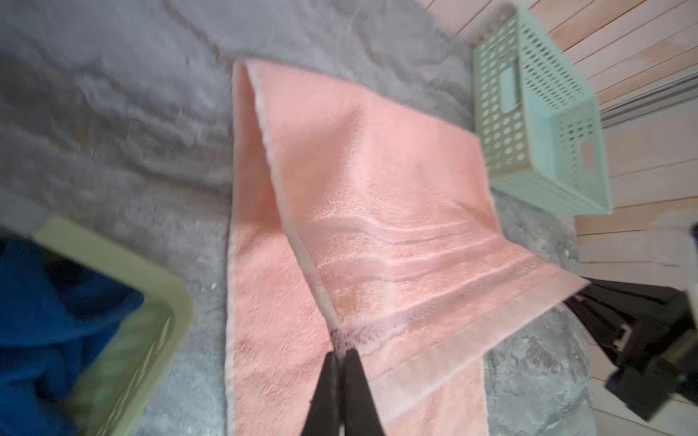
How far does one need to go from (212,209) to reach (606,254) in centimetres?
85.2

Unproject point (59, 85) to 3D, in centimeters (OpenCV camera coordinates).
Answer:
(-18.8, -8.7, 16.3)

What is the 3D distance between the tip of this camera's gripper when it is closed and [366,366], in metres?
0.03

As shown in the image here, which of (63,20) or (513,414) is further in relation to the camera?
(513,414)

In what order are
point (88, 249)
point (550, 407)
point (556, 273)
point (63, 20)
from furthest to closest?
point (550, 407)
point (556, 273)
point (63, 20)
point (88, 249)

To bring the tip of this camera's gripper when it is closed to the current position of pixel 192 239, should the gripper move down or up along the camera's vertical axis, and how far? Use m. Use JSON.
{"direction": "up", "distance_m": 0.040}

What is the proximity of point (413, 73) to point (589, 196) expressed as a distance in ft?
1.51

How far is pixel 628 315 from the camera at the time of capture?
19.8cm

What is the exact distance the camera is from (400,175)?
278 millimetres

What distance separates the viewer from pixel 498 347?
37.5cm

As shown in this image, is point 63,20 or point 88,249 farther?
point 63,20

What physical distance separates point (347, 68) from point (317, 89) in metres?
0.06

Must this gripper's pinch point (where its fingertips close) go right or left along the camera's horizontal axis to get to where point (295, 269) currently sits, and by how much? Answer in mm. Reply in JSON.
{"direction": "left", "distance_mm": 43}

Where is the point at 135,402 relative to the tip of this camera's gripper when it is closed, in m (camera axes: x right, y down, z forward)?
(-0.089, 0.022, 0.012)

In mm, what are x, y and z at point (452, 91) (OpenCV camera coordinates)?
(180, -202, 397)

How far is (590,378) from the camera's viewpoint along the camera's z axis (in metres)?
0.54

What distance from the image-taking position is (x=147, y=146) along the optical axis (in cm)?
18.3

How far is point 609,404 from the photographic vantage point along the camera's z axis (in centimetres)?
55.7

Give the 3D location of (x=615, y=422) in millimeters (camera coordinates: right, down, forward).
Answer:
(616, 415, 548)

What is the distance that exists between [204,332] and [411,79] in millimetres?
375

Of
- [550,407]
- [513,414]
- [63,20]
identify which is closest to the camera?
[63,20]

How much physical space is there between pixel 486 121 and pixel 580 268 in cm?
46.1

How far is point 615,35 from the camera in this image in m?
0.43

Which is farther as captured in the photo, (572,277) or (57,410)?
(572,277)

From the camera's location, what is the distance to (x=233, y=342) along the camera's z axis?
0.20 m

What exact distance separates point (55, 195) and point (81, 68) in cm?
8.5

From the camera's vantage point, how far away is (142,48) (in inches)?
7.45
